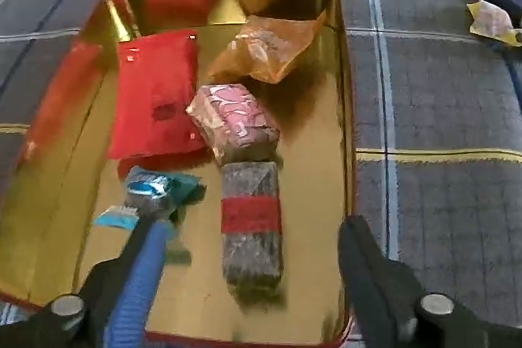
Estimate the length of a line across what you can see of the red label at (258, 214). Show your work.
Physical span ≈ 2.7 cm
Opposite edges: (221, 215), (280, 214)
Span in pixels = √((280 − 221)² + (215 − 214)²) = 59 px
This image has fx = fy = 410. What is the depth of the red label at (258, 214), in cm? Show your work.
Distance = focal length × physical span / span in pixels = 410 × 2.7 / 59 = 18.8 cm
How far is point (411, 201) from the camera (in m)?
0.21
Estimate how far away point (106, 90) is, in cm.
29.3
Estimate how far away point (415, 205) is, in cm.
21.3
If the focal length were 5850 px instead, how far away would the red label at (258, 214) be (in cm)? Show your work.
Distance = focal length × physical span / span in pixels = 5850 × 2.7 / 59 = 267.7 cm
